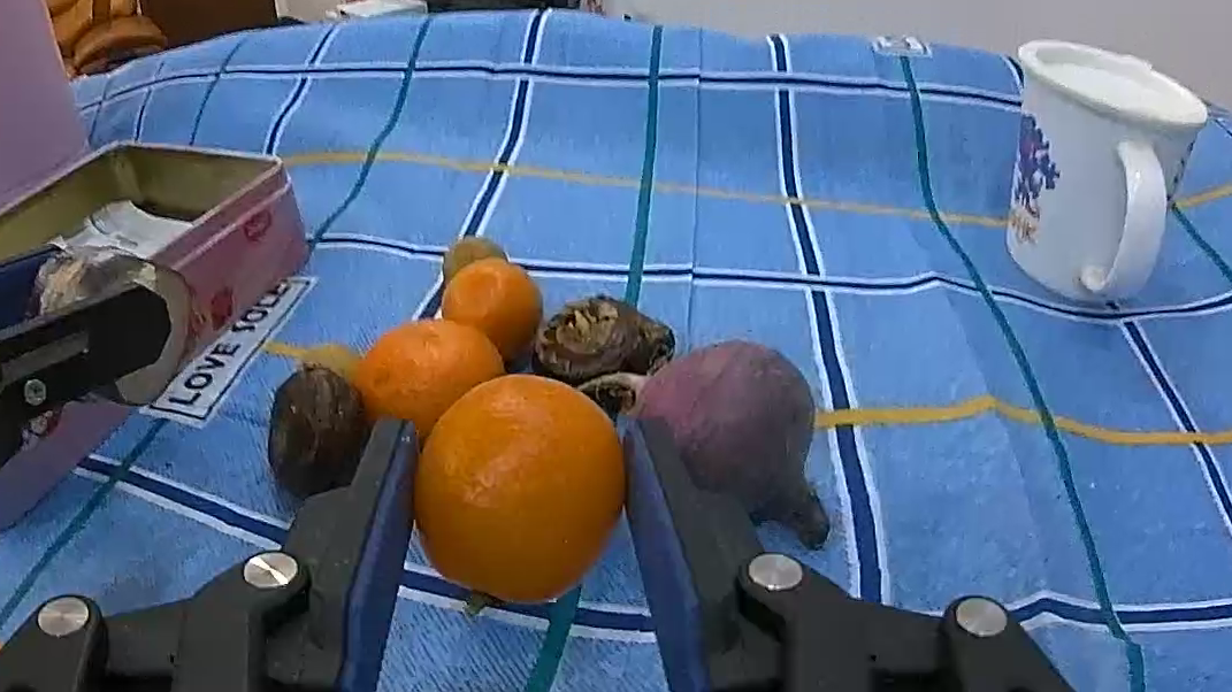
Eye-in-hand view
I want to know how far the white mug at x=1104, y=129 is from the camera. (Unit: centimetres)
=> Roughly 20.4 cm from the viewpoint.
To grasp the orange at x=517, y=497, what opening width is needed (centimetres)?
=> Best guess: 3.4 cm.
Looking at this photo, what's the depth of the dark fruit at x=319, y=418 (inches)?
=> Somewhere near 7.4 in.
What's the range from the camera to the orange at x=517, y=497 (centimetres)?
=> Around 10.5 cm.
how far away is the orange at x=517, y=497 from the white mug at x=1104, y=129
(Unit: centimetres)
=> Roughly 26.6 cm in a straight line.
